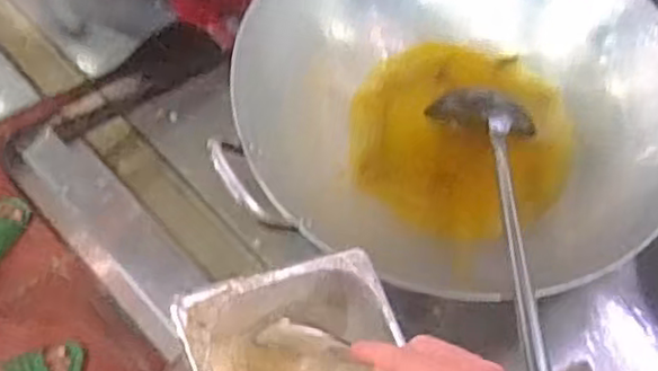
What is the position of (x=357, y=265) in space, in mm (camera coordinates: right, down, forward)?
(23, 62, 597)

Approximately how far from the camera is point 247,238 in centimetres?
91.4

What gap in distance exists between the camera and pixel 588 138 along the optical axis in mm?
855

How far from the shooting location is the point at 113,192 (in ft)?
2.978

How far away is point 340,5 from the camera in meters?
0.894

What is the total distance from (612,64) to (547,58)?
0.081m

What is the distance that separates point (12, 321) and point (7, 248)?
168mm

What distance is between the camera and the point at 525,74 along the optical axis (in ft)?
3.026

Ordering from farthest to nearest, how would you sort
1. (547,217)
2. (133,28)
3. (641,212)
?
(133,28), (547,217), (641,212)

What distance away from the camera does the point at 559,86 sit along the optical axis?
90.6cm

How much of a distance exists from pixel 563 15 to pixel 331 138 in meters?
0.320

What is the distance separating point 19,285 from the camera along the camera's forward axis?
5.972 feet

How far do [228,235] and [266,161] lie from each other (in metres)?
0.177

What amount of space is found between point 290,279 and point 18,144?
19.54 inches

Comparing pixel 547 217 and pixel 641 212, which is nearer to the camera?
pixel 641 212

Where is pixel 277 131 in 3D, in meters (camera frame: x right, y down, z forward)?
(-0.053, -0.058, 0.810)

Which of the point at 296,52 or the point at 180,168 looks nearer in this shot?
the point at 296,52

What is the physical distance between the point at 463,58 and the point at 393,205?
23.9 centimetres

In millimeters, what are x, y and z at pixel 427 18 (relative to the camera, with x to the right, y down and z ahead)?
(127, -215, 961)

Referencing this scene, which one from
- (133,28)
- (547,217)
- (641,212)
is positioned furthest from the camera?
(133,28)

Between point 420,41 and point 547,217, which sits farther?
point 420,41

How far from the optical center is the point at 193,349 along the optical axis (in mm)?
504

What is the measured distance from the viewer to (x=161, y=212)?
3.156 ft
